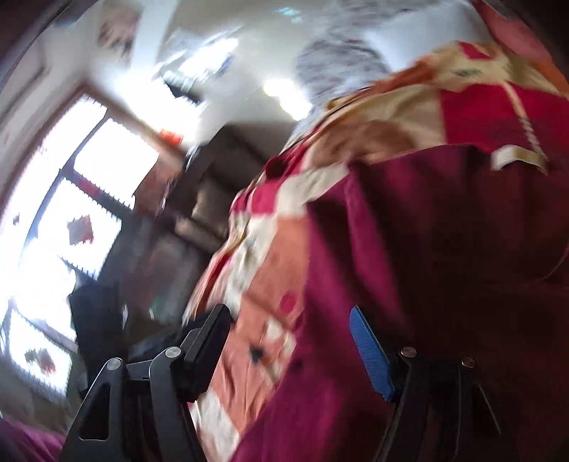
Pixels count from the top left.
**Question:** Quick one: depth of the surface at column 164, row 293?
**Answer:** Roughly 221.5 centimeters

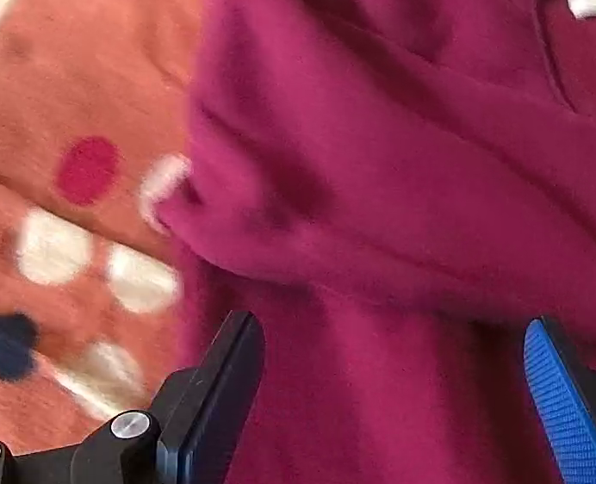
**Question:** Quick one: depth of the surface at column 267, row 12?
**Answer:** Roughly 20.7 centimeters

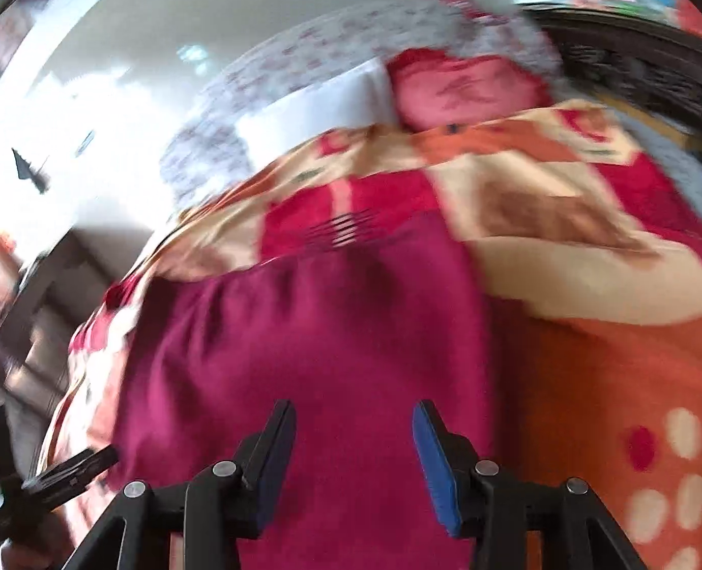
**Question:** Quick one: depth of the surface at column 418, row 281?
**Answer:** Roughly 22.5 centimeters

